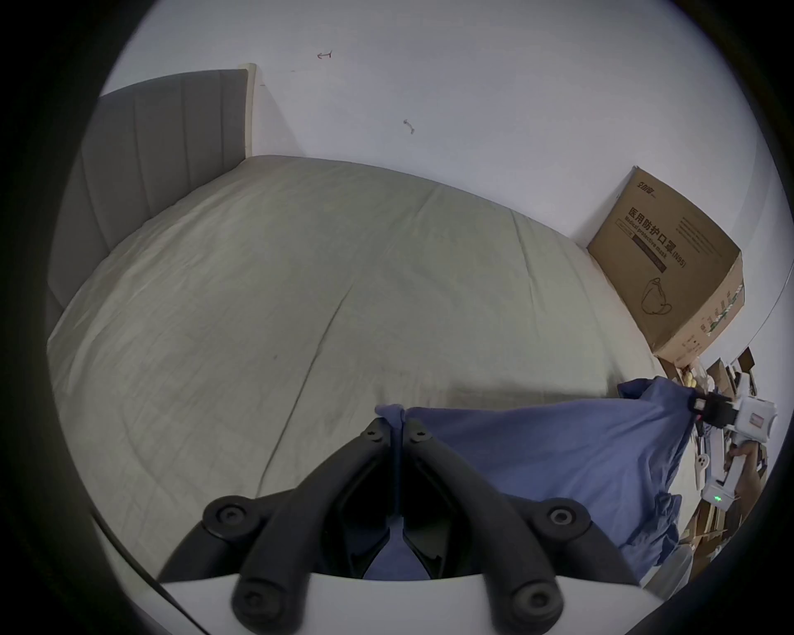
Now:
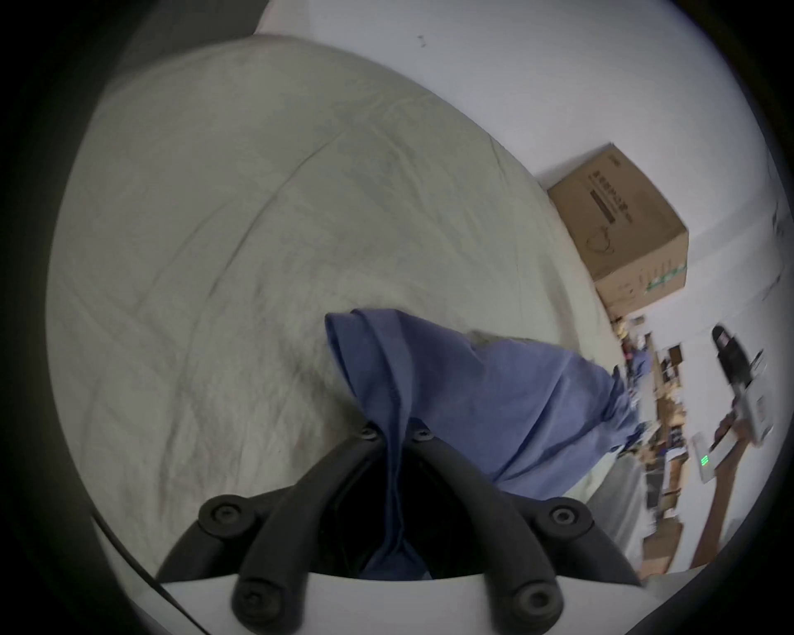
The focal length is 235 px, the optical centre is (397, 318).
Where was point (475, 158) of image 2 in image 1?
[492, 293]
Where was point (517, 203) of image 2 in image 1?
[550, 334]
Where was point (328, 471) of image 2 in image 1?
on the gripper
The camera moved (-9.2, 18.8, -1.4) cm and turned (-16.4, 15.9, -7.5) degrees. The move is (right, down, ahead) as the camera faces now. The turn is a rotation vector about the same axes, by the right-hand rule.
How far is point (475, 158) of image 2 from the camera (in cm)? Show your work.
In image 1: (492, 293)
Lens distortion: too large to triangulate
Depth ≈ 38.5 cm
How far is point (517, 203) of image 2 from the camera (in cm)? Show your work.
In image 1: (550, 334)
Lens distortion: too large to triangulate
Depth ≈ 41.0 cm
